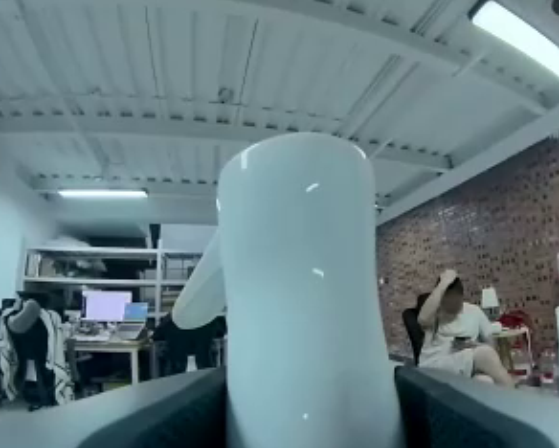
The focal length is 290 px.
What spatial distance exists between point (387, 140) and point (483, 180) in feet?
4.350

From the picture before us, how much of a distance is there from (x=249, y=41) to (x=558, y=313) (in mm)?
3356

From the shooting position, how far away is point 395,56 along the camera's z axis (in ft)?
6.534

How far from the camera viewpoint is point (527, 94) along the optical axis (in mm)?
2060

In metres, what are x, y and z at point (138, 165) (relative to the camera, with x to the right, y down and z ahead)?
(-1.826, -0.755, 3.574)

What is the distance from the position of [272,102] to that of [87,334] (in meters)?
3.003

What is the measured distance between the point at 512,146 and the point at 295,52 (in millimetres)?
2490

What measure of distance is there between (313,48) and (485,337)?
8.229ft

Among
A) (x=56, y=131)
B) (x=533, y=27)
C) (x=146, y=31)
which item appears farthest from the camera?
(x=56, y=131)

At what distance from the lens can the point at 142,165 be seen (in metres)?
3.574

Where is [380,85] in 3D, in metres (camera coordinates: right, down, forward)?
(0.864, -1.239, 2.314)

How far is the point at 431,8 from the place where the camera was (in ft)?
5.068

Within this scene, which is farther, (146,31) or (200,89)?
(200,89)

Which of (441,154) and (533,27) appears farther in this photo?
(441,154)

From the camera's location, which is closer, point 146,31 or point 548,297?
point 146,31

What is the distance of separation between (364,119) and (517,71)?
61.33 inches

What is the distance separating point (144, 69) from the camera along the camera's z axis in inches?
83.39

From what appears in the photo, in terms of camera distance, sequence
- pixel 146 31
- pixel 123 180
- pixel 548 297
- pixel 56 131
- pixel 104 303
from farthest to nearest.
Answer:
pixel 123 180, pixel 104 303, pixel 56 131, pixel 548 297, pixel 146 31

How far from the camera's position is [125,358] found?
3.181 m

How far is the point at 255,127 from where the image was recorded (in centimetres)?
293.7

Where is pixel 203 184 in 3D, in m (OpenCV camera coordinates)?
(-1.101, -0.571, 4.159)

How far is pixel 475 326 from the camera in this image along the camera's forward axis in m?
1.673

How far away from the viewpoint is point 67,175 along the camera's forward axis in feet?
11.712
